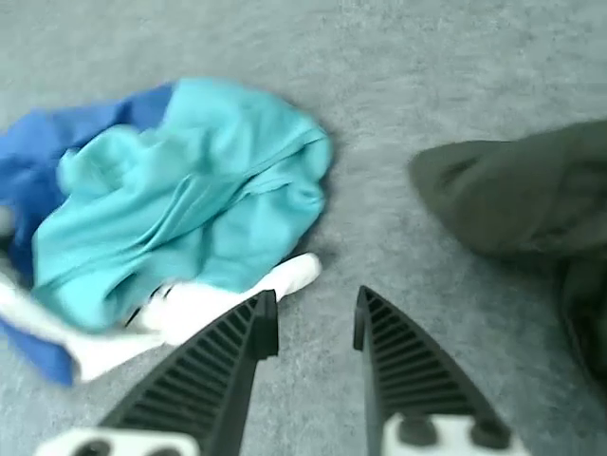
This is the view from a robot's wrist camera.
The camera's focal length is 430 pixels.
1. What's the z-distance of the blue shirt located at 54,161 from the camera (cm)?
Roughly 27.2 cm.
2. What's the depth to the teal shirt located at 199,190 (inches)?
Its depth is about 9.9 in.
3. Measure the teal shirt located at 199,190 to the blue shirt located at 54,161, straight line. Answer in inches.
They're about 4.0 in apart.
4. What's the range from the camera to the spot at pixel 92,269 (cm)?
24.4 cm.
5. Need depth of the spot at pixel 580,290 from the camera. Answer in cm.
The camera is 24.8 cm from the spot at pixel 580,290.
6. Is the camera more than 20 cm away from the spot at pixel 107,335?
Yes.
